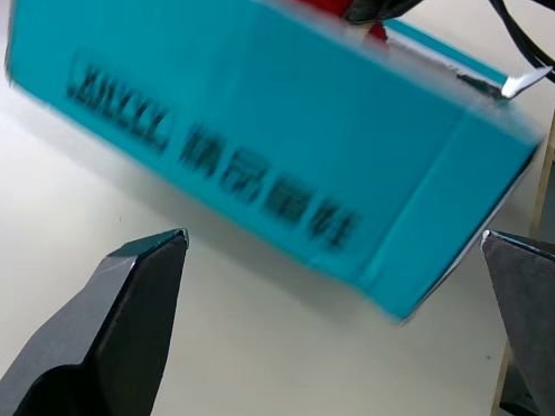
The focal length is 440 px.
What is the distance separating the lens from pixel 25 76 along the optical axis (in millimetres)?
197

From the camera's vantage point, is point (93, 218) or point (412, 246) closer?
point (412, 246)

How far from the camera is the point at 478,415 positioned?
19.0cm

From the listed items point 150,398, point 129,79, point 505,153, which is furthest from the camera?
point 129,79

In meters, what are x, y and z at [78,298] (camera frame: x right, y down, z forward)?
(-0.032, 0.014, 0.071)

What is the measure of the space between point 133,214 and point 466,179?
150mm

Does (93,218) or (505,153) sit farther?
(93,218)

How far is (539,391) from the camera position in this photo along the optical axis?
75 mm

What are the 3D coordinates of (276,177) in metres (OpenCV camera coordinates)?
(0.000, -0.011, 0.165)

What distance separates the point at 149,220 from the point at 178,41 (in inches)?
3.44

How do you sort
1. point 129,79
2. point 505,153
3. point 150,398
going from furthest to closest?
point 129,79, point 505,153, point 150,398

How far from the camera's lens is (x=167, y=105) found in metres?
0.17

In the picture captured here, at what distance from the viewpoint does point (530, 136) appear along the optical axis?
0.13 metres

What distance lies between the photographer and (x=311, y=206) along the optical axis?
16.4 centimetres

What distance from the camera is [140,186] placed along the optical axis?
0.741 ft

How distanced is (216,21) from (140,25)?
32mm

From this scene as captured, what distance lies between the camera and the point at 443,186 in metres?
0.14

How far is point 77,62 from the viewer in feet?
0.60

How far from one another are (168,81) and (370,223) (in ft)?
0.30

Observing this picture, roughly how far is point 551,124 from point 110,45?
0.31 m

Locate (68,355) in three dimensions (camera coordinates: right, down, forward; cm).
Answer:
(-2.9, 2.0, 6.1)

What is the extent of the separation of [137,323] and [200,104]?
112mm
